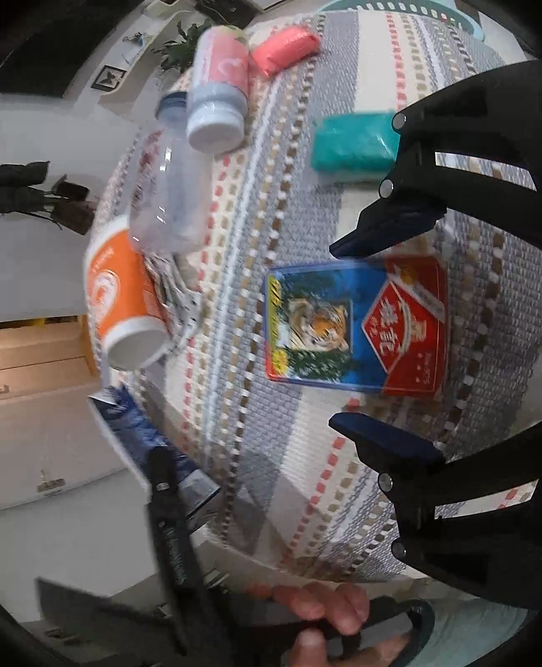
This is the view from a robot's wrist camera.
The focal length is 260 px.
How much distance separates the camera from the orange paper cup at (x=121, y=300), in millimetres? 155 mm.
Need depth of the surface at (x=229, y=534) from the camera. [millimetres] 200 mm.
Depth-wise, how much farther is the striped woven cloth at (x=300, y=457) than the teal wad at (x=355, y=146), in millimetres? 58 mm.
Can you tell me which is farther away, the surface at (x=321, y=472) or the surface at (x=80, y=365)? The surface at (x=80, y=365).
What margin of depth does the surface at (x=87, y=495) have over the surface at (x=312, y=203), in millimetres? 809 mm.
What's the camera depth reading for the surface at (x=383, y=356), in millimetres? 102 mm.
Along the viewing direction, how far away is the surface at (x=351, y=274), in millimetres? 107 mm.
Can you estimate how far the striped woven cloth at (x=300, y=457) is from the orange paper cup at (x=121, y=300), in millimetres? 158 mm.
